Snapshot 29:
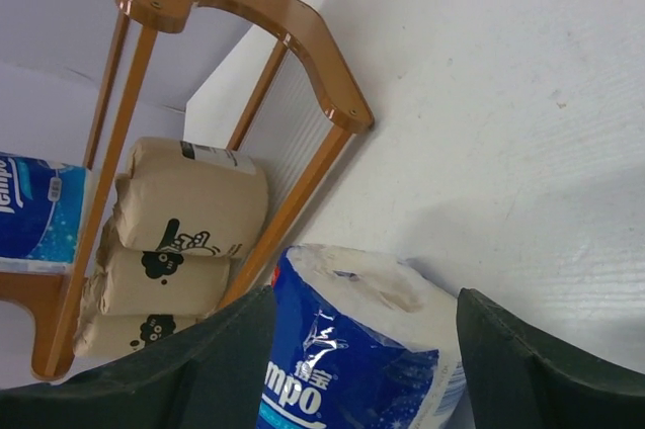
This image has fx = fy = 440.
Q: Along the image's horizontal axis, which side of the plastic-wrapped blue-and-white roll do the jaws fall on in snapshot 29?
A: right
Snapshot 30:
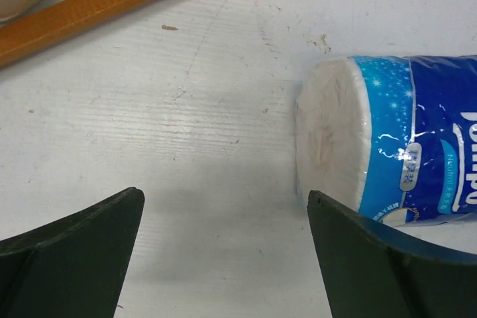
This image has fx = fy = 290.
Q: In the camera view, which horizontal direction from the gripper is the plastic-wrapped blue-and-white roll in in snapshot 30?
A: right
